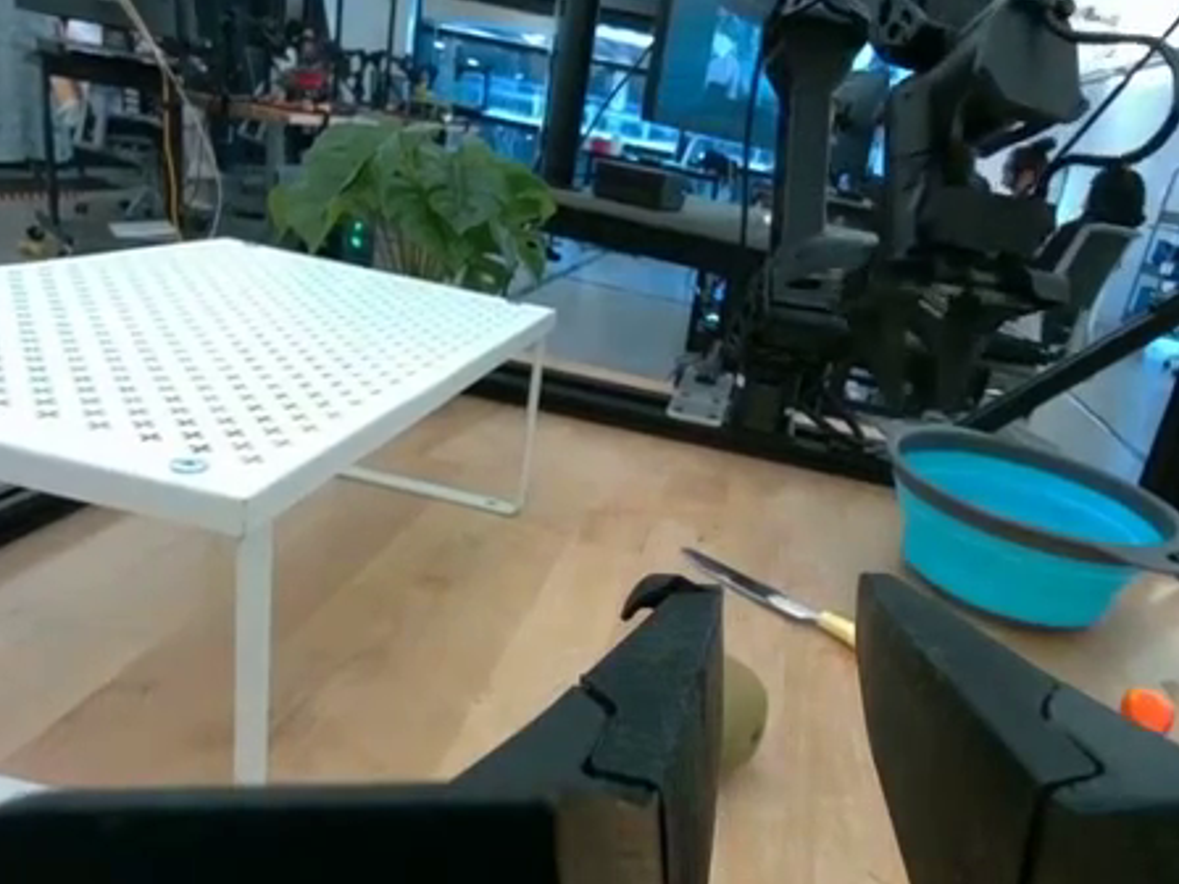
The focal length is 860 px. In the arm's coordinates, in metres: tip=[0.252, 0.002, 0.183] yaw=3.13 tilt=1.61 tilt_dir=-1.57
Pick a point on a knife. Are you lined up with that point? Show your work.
Knife: at (809, 616)
Going straight down, the gripper lands: below the picture
Offset right in the picture ≈ 0.083 m
Offset up in the picture ≈ 0.351 m
Picture right, in the arm's axes = (cos(yaw), sin(yaw)) = (cos(3.13), sin(3.13)) = (-1.000, 0.012)
Picture up, in the arm's axes = (-sin(yaw), cos(yaw)) = (-0.012, -1.000)
Move = offset right · picture right + offset up · picture up = 0.083 · (-1.000, 0.012) + 0.351 · (-0.012, -1.000) = (-0.087, -0.350) m
Goal = tip + move = (0.252, 0.002) + (-0.087, -0.350) = (0.165, -0.348) m
Distance to move = √((-0.087)² + (-0.350)²) = 0.361 m
Lined up (within 0.02 m)? 0.361 ≥ 0.02, so no
